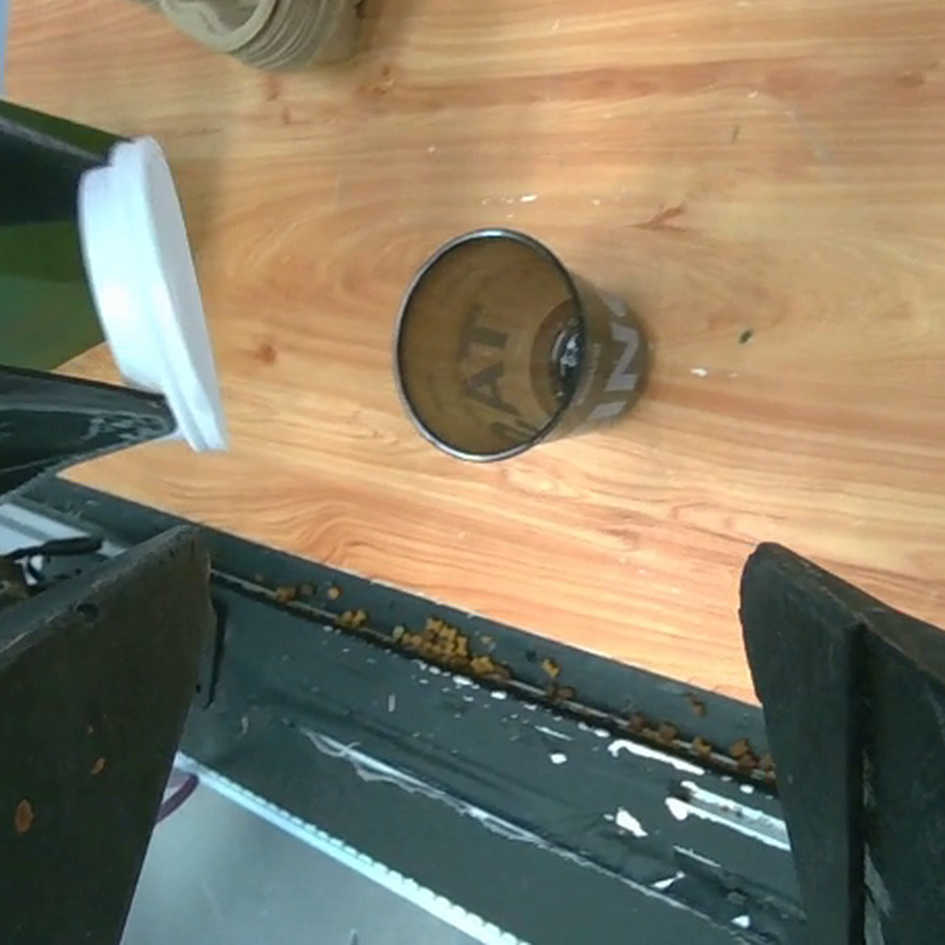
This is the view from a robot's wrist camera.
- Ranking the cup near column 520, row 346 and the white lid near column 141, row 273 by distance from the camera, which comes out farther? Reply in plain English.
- My answer is the cup.
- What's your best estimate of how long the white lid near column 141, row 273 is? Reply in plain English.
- Approximately 74 mm.
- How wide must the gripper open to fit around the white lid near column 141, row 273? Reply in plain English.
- Maybe 24 mm.
